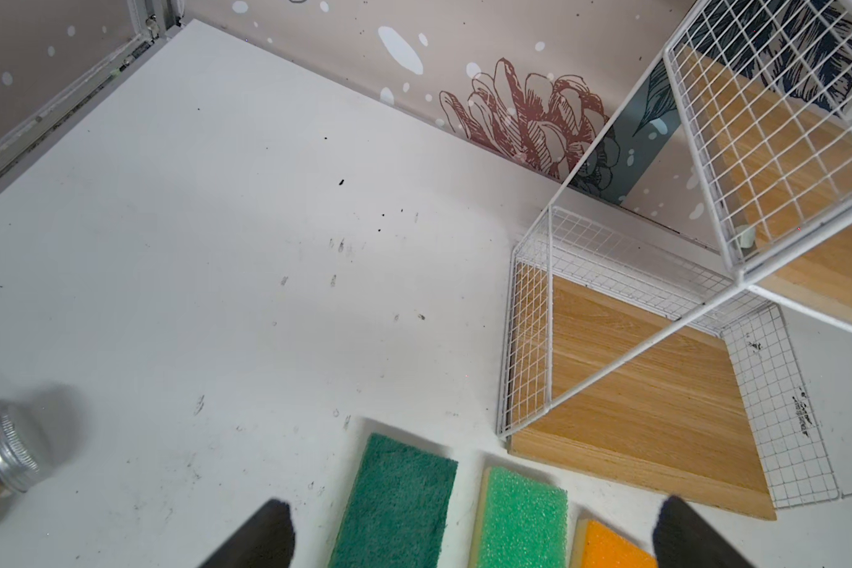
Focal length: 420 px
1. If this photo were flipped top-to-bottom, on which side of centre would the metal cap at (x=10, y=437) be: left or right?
left
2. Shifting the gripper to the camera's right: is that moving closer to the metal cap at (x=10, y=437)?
no
